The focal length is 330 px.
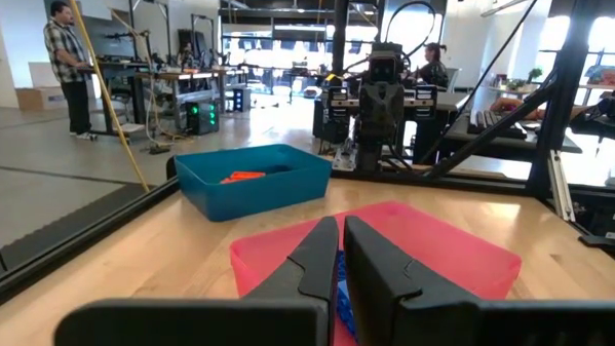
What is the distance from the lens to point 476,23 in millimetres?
4327

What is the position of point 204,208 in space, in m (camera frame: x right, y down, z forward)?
(-0.162, 0.057, 0.527)

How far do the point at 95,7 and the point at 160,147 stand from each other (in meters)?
2.324

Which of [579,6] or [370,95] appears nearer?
[370,95]

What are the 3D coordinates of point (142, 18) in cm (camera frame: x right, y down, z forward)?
(-228.5, -212.9, 461.8)

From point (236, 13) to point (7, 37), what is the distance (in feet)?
10.931

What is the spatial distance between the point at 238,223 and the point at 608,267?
531 mm

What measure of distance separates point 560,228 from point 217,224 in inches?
22.78

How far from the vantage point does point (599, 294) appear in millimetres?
390

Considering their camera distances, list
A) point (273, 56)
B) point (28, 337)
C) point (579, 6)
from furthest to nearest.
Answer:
point (273, 56) → point (579, 6) → point (28, 337)

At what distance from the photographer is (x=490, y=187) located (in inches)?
28.06

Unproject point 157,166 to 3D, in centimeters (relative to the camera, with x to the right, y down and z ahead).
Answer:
(-153.1, -6.2, 340.4)

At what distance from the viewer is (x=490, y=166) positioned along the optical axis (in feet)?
3.006

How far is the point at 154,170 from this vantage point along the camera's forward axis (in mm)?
3264

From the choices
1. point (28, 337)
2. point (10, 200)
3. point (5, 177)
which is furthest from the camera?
point (5, 177)

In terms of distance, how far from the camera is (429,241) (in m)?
0.424

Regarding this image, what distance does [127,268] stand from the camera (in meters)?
0.398

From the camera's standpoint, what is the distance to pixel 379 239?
8.6 centimetres

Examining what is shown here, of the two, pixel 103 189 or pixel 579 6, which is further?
pixel 103 189

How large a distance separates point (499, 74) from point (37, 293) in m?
5.516

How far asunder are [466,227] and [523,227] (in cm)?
10.0

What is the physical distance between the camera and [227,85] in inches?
204.64

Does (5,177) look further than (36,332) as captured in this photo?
Yes
